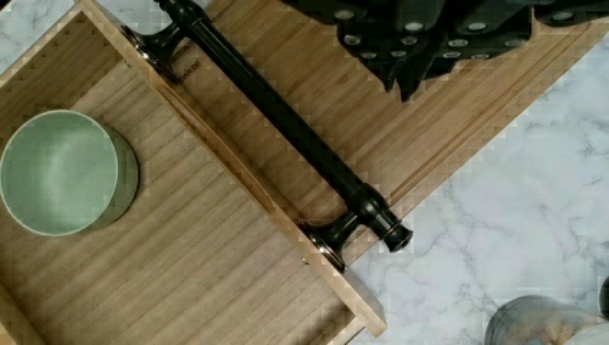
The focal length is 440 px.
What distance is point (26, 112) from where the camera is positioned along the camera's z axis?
0.428m

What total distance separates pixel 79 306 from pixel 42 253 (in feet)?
0.216

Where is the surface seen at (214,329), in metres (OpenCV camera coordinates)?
(-0.091, 0.153, 0.419)

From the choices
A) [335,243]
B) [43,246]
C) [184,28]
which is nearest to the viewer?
[335,243]

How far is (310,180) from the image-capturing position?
0.438 meters

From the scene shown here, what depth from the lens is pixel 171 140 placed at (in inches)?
17.27

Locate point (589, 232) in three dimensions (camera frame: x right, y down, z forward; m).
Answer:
(0.265, 0.061, 0.423)

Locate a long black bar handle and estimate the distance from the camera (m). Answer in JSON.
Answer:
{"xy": [287, 125], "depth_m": 0.375}

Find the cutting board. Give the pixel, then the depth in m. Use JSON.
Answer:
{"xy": [445, 122], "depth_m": 0.435}

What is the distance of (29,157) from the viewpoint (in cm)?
42.2

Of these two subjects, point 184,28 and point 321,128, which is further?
point 321,128

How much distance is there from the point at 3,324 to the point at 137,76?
25.3 centimetres

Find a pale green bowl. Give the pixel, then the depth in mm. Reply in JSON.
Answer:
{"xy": [62, 171], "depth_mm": 442}

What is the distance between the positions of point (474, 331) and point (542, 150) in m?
0.188

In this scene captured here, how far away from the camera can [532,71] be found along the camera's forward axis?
1.414 ft

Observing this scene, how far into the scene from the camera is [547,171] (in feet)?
1.424

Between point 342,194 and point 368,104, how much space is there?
0.121m

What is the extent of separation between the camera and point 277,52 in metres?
0.457

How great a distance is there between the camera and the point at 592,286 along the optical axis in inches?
16.44

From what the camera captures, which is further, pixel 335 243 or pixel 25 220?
pixel 25 220
